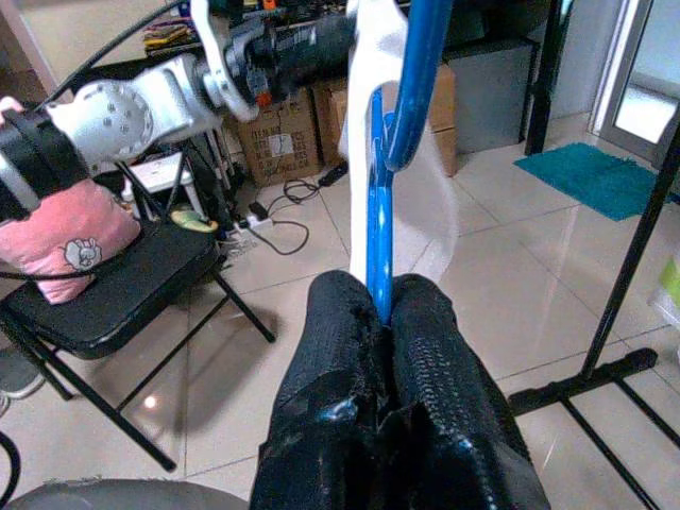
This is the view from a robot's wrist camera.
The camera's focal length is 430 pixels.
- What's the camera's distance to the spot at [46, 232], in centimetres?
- about 85.7 centimetres
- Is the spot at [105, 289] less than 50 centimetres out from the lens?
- no
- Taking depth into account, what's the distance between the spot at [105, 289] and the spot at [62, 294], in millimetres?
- about 87 millimetres
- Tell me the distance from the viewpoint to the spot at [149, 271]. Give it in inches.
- about 36.2 inches
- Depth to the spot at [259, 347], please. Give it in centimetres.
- about 121.0 centimetres
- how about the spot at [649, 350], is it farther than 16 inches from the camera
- yes
